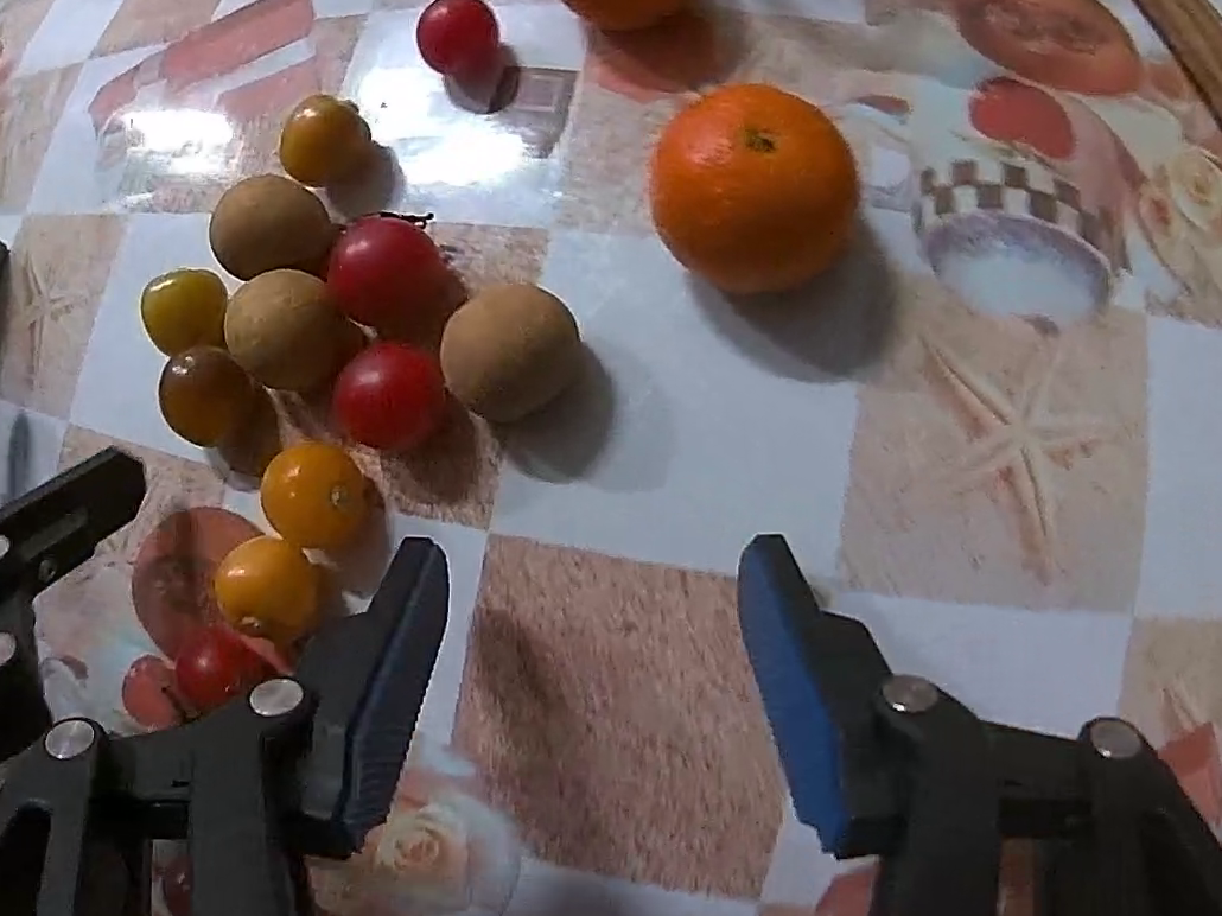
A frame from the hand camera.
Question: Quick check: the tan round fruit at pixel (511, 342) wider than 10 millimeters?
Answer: Yep

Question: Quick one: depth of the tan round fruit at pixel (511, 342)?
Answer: 126 millimeters

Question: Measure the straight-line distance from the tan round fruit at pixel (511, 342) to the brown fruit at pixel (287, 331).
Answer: 47 millimeters

